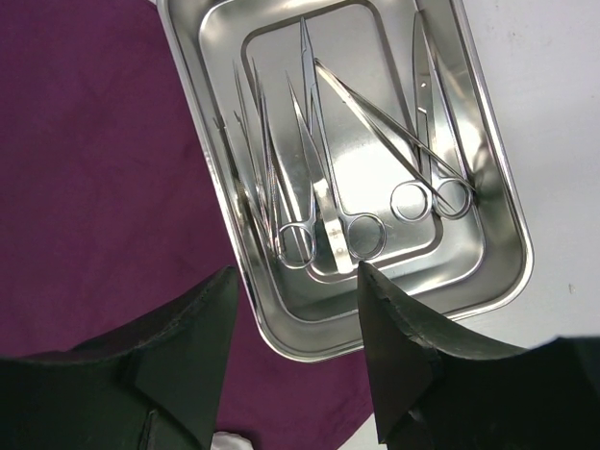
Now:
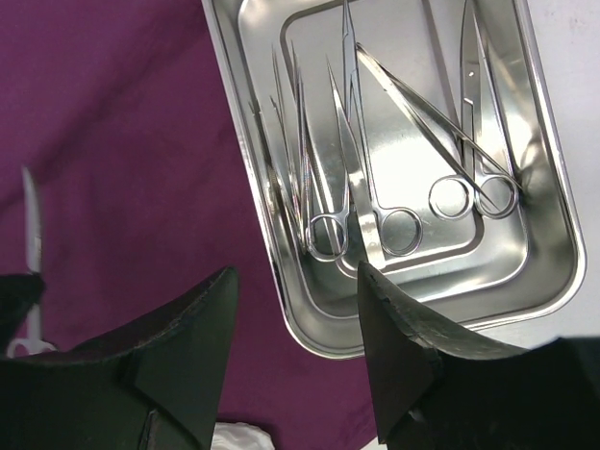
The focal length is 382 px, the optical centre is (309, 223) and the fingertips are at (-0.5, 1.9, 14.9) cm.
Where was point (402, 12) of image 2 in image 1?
[356, 28]
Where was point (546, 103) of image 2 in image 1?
[490, 110]
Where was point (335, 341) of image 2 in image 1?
[308, 345]
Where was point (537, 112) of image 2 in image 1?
[483, 119]
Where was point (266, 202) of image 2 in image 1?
[235, 214]
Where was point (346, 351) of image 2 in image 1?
[319, 354]
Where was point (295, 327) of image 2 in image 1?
[269, 334]
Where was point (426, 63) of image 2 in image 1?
[381, 76]
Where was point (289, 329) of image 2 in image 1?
[263, 336]
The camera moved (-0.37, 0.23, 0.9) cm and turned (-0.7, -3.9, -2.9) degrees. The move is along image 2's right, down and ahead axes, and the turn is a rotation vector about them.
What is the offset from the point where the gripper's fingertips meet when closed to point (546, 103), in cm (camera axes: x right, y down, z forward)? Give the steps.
In image 1: (490, 110)
Lens distortion: small, but the point shifts too little to triangulate reliably
Depth ~ 18.7 cm
Right of the camera ~ 11.8 cm
Down from the camera ~ -6.0 cm
Offset = (right, down, depth) - fingertips = (11.8, -6.0, 18.7) - (-0.5, 1.9, 14.9) = (12.3, -7.9, 3.8) cm
Between the fingers? no
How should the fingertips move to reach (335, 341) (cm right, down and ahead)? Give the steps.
In image 1: (308, 345)
Lens distortion: small
Corrected for the turn = (308, 345) rotated by (0.7, 3.9, 2.9) degrees = (328, 341)
Parallax in x = 328 - 335 = -7 px, too small to triangulate
Depth ~ 21.4 cm
Right of the camera = (x - centre x) * depth / focal length = (335 - 309) * 21.4 / 382 = 1.5 cm
Down from the camera = (y - centre y) * depth / focal length = (341 - 223) * 21.4 / 382 = 6.6 cm
Offset = (right, down, depth) - fingertips = (1.5, 6.6, 21.4) - (-0.5, 1.9, 14.9) = (2.0, 4.7, 6.5) cm
Between the fingers? no
